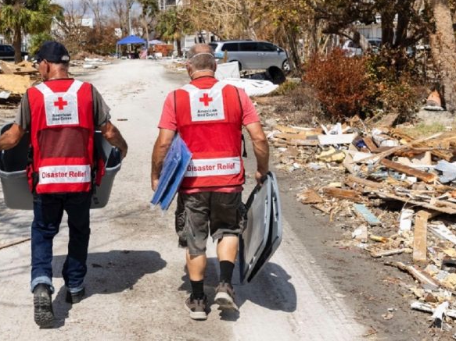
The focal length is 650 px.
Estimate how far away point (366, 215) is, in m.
7.125
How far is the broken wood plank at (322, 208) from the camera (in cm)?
761.3
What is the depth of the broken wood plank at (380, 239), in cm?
640.6
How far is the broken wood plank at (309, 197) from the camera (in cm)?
806.2
